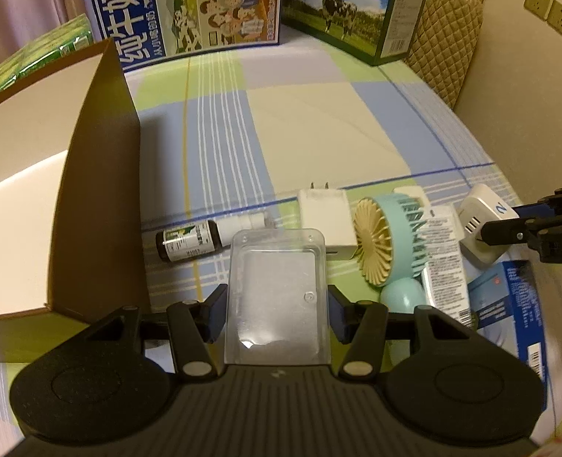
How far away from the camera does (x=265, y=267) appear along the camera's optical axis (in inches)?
5.67

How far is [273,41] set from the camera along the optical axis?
1.245 ft

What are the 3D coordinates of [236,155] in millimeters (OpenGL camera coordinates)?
(-44, 71, -260)

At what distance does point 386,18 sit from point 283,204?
13.05 inches

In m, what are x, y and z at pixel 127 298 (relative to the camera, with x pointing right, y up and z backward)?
(-0.092, -0.042, -0.143)

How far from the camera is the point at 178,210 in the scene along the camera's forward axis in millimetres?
226

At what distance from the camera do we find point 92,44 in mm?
169

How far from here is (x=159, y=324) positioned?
0.087m

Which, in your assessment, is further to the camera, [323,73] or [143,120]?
[323,73]

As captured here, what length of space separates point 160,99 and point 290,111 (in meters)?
0.171

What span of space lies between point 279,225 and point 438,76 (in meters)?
0.726

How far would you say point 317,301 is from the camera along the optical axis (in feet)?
0.440

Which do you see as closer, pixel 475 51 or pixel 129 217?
pixel 129 217

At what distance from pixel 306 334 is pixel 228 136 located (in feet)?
0.718

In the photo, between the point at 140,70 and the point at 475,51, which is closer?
the point at 140,70

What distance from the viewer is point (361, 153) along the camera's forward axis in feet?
0.892

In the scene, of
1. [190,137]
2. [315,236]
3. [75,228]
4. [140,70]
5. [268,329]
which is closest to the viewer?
[75,228]

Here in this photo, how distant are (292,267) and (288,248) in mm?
11

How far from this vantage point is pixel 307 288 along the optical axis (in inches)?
5.43

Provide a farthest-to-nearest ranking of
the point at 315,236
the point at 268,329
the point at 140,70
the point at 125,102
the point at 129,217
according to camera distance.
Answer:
1. the point at 140,70
2. the point at 125,102
3. the point at 129,217
4. the point at 315,236
5. the point at 268,329

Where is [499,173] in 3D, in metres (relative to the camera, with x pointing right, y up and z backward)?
(0.299, 0.073, -0.282)

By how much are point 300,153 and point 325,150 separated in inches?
1.07

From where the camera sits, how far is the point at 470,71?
631 millimetres
